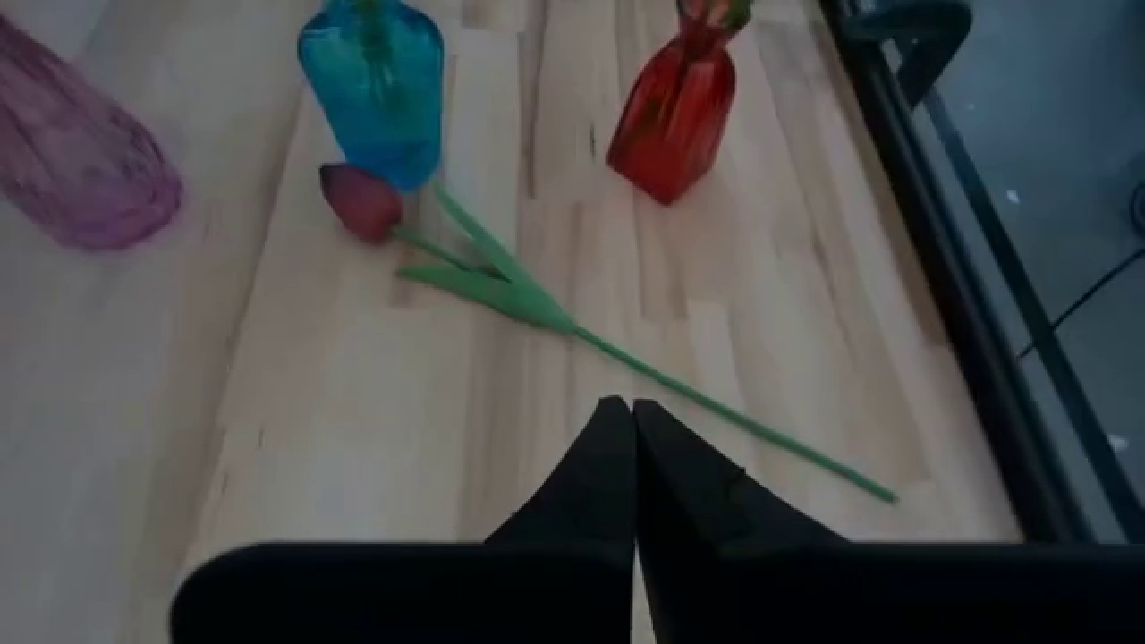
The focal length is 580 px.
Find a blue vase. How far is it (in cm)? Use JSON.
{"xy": [371, 45], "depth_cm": 26.4}
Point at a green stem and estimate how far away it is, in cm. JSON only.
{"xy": [712, 405], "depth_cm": 29.4}
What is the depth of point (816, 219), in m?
0.367
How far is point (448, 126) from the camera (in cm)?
36.7
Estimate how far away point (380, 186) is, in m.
0.304
